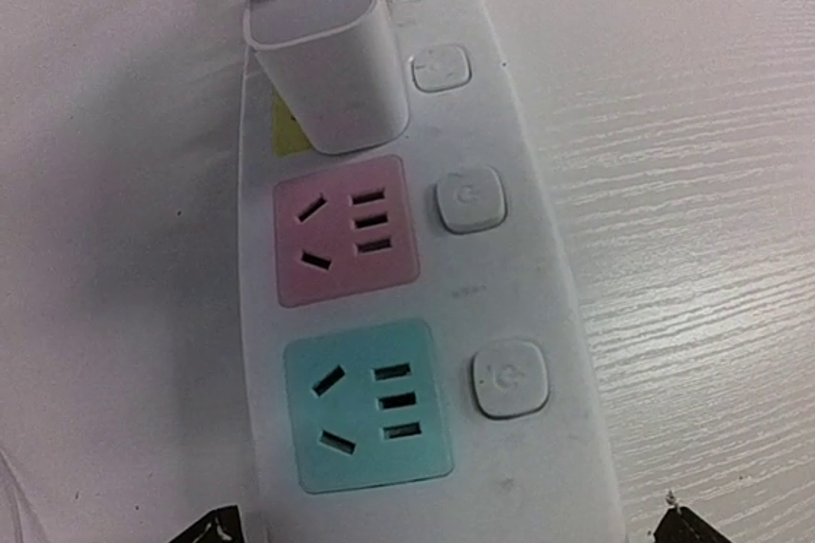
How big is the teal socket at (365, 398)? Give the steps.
True span ~ 3.4 cm
Edges: (355, 329), (378, 486)
Apparent span = sqrt((378 - 355)**2 + (486 - 329)**2) = 159 px
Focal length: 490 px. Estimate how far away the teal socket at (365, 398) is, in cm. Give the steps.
Depth = focal length * true span / apparent span = 490 * 3.4 / 159 = 10.5 cm
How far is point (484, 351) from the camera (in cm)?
10.2
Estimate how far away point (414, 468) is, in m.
0.10
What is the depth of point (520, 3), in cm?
16.7
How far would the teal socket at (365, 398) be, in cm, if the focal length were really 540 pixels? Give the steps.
Depth = focal length * true span / apparent span = 540 * 3.4 / 159 = 11.5 cm
